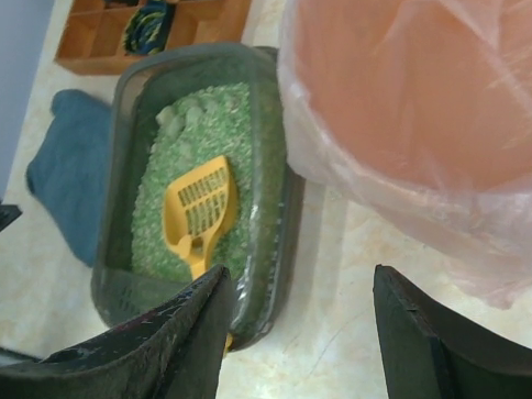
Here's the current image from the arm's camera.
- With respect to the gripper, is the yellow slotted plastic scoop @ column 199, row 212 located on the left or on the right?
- Left, no doubt.
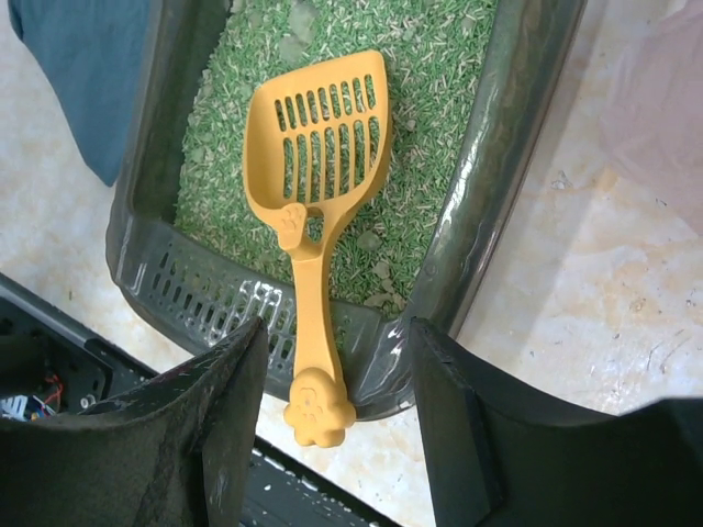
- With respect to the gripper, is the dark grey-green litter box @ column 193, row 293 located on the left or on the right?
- Left, no doubt.
